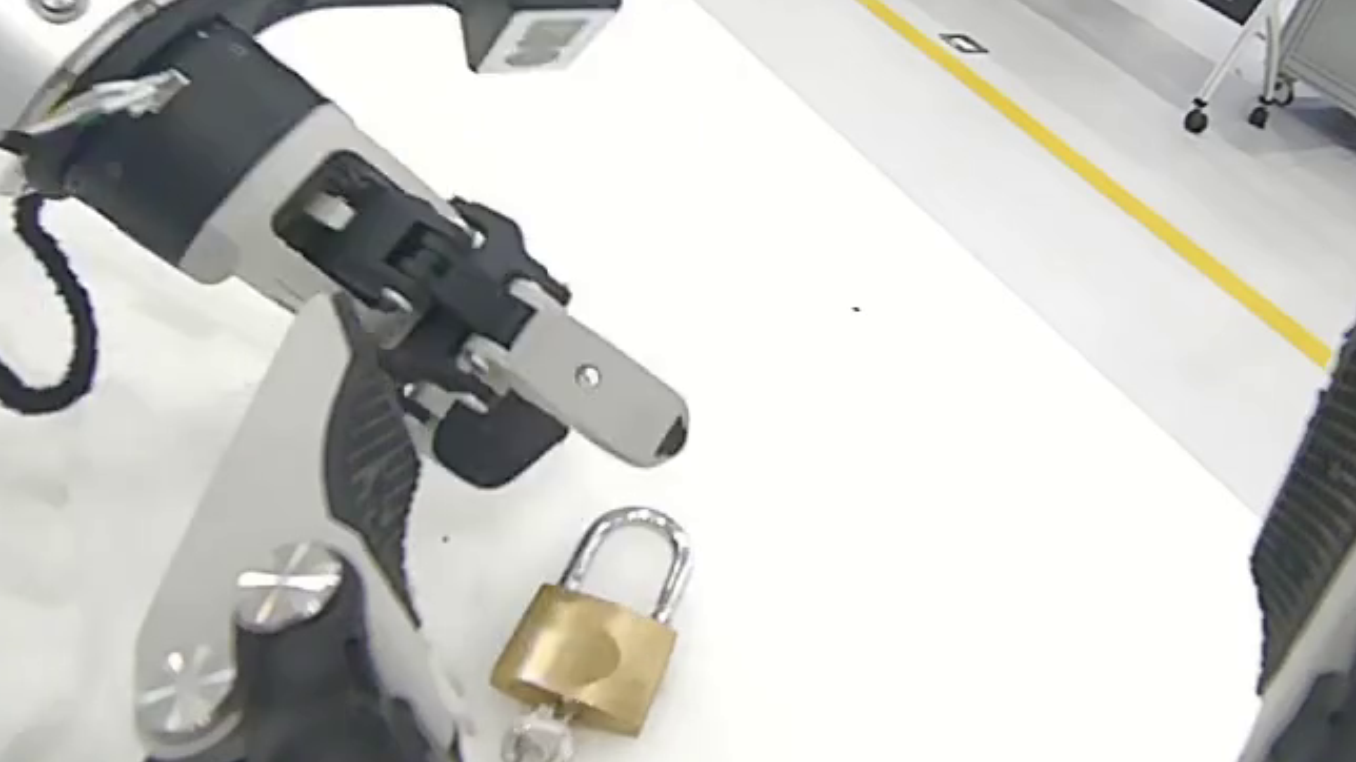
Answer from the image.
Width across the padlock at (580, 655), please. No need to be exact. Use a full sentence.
To grasp the padlock at (580, 655), the gripper must open about 4 centimeters.
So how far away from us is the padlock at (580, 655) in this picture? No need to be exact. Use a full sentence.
The depth of the padlock at (580, 655) is 29 centimeters.
